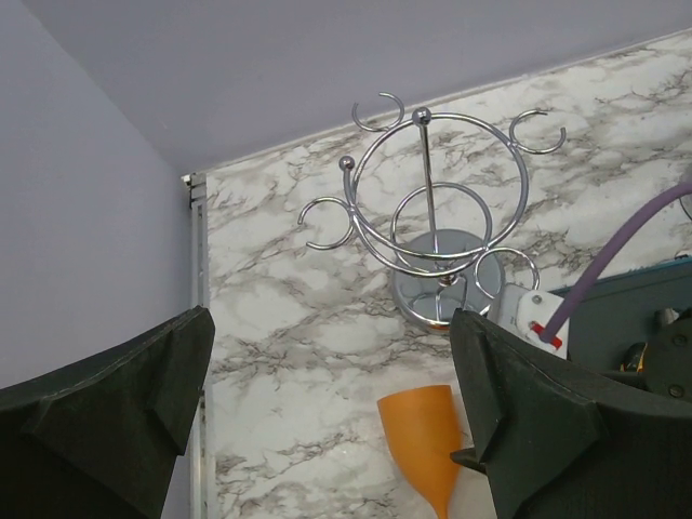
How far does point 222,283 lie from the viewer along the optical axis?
63.5cm

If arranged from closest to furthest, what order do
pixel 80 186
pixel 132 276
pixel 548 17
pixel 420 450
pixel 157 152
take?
pixel 420 450 → pixel 80 186 → pixel 132 276 → pixel 548 17 → pixel 157 152

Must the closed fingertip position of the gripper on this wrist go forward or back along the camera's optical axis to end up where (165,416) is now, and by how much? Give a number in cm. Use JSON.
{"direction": "back", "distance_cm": 4.0}

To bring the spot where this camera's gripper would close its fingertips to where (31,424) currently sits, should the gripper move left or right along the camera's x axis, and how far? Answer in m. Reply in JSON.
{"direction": "left", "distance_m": 0.042}

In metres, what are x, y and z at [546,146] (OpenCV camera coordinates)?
(0.294, -0.177, 0.629)

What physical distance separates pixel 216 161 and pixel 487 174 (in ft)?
1.51

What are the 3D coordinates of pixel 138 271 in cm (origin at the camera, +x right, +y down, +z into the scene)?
(-28.6, 1.0, 57.3)

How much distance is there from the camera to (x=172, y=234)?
68.9 cm

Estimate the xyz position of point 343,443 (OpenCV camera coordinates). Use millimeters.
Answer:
(-7, 213, 502)

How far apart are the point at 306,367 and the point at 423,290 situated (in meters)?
0.18

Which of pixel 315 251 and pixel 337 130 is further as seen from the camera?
pixel 337 130

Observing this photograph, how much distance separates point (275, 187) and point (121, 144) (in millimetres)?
231

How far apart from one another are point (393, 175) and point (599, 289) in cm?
32.9

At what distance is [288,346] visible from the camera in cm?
57.1

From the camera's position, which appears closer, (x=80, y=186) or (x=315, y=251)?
(x=80, y=186)

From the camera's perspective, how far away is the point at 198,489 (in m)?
0.52

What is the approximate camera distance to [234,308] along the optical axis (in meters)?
0.61

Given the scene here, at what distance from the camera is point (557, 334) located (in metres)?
0.26

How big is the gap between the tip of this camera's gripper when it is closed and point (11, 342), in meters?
0.36

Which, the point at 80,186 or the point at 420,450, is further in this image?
the point at 80,186

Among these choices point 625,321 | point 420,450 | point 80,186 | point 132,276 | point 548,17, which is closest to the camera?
point 420,450

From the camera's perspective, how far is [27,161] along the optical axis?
1.418ft

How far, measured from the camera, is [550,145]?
629 mm

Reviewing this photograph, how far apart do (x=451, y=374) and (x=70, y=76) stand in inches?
24.00

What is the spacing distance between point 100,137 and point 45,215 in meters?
0.17

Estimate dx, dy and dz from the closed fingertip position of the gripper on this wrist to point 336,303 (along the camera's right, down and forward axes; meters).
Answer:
(-0.011, 0.034, 0.435)

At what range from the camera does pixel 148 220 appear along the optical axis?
631 mm
